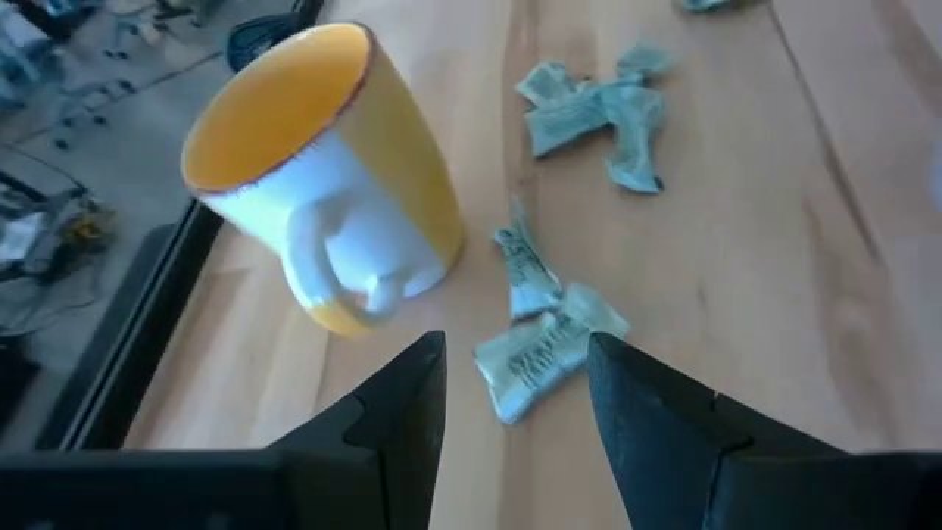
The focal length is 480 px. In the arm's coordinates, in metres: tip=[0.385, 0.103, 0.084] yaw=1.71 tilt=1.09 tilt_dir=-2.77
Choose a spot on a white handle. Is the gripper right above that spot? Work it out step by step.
White handle: at (315, 284)
Spot straight below the gripper: (595, 453)
Error right in the picture ≈ -0.064 m
Error up in the picture ≈ 0.036 m
Picture right, in the arm's axes = (cos(yaw), sin(yaw)) = (cos(1.71), sin(1.71)) = (-0.139, 0.990)
Picture up, in the arm's axes = (-sin(yaw), cos(yaw)) = (-0.990, -0.139)
Move = error right × picture right + error up × picture up = -0.064 × (-0.139, 0.990) + 0.036 × (-0.990, -0.139) = (-0.027, -0.068) m
New position = tip + move = (0.385, 0.103) + (-0.027, -0.068) = (0.358, 0.035) m
Length of the move = √((-0.027)² + (-0.068)²) = 0.073 m
Lined up (within 0.02 m)? 0.073 ≥ 0.02, so no
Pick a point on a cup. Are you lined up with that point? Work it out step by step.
Cup: at (312, 162)
Spot straight below the gripper: (595, 453)
Error right in the picture ≈ -0.053 m
Error up in the picture ≈ 0.064 m
Picture right, in the arm's axes = (cos(yaw), sin(yaw)) = (cos(1.71), sin(1.71)) = (-0.139, 0.990)
Picture up, in the arm's axes = (-sin(yaw), cos(yaw)) = (-0.990, -0.139)
Move = error right × picture right + error up × picture up = -0.053 × (-0.139, 0.990) + 0.064 × (-0.990, -0.139) = (-0.056, -0.061) m
New position = tip + move = (0.385, 0.103) + (-0.056, -0.061) = (0.329, 0.042) m
Length of the move = √((-0.056)² + (-0.061)²) = 0.083 m
Lined up (within 0.02 m)? 0.083 ≥ 0.02, so no
